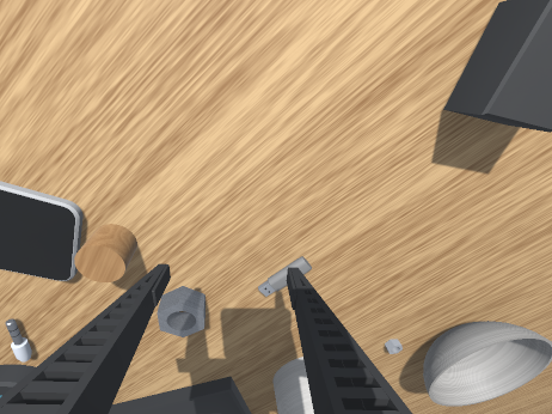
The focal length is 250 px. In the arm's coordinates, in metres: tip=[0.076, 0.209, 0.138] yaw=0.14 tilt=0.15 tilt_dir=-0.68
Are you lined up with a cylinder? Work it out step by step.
Cylinder: at (106, 254)
Where the gripper would land: (227, 218)
Error right in the picture ~ -0.080 m
Error up in the picture ~ -0.011 m
Picture right, in the arm's axes = (cos(yaw), sin(yaw)) = (cos(0.14), sin(0.14)) = (0.990, 0.140)
Picture up, in the arm's axes = (-sin(yaw), cos(yaw)) = (-0.140, 0.990)
Move = error right * picture right + error up * picture up = -0.080 * (0.990, 0.140) + (-0.011) * (-0.140, 0.990) = (-0.078, -0.022) m
New position = tip + move = (0.076, 0.209) + (-0.078, -0.022) = (-0.002, 0.187) m
Length of the move = sqrt((-0.078)**2 + (-0.022)**2) = 0.081 m
Lined up (within 0.02 m)? 0.081 >= 0.02, so no
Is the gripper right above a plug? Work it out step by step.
Plug: at (280, 276)
Where the gripper would land: (227, 218)
Error right in the picture ~ 0.045 m
Error up in the picture ~ -0.055 m
Picture right, in the arm's axes = (cos(yaw), sin(yaw)) = (cos(0.14), sin(0.14)) = (0.990, 0.140)
Picture up, in the arm's axes = (-sin(yaw), cos(yaw)) = (-0.140, 0.990)
Move = error right * picture right + error up * picture up = 0.045 * (0.990, 0.140) + (-0.055) * (-0.140, 0.990) = (0.052, -0.048) m
New position = tip + move = (0.076, 0.209) + (0.052, -0.048) = (0.128, 0.161) m
Length of the move = sqrt(0.052**2 + (-0.048)**2) = 0.071 m
Lined up (within 0.02 m)? 0.071 >= 0.02, so no
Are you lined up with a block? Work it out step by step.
Block: at (514, 68)
Where the gripper would land: (227, 218)
Error right in the picture ~ 0.148 m
Error up in the picture ~ 0.102 m
Picture right, in the arm's axes = (cos(yaw), sin(yaw)) = (cos(0.14), sin(0.14)) = (0.990, 0.140)
Picture up, in the arm's axes = (-sin(yaw), cos(yaw)) = (-0.140, 0.990)
Move = error right * picture right + error up * picture up = 0.148 * (0.990, 0.140) + 0.102 * (-0.140, 0.990) = (0.132, 0.122) m
New position = tip + move = (0.076, 0.209) + (0.132, 0.122) = (0.208, 0.331) m
Length of the move = sqrt(0.132**2 + 0.122**2) = 0.180 m
Lined up (within 0.02 m)? 0.180 >= 0.02, so no
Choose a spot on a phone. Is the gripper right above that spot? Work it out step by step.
Phone: at (11, 226)
Where the gripper would land: (227, 218)
Error right in the picture ~ -0.147 m
Error up in the picture ~ 0.001 m
Picture right, in the arm's axes = (cos(yaw), sin(yaw)) = (cos(0.14), sin(0.14)) = (0.990, 0.140)
Picture up, in the arm's axes = (-sin(yaw), cos(yaw)) = (-0.140, 0.990)
Move = error right * picture right + error up * picture up = -0.147 * (0.990, 0.140) + 0.001 * (-0.140, 0.990) = (-0.146, -0.020) m
New position = tip + move = (0.076, 0.209) + (-0.146, -0.020) = (-0.070, 0.189) m
Length of the move = sqrt((-0.146)**2 + (-0.020)**2) = 0.147 m
Lined up (within 0.02 m)? 0.147 >= 0.02, so no
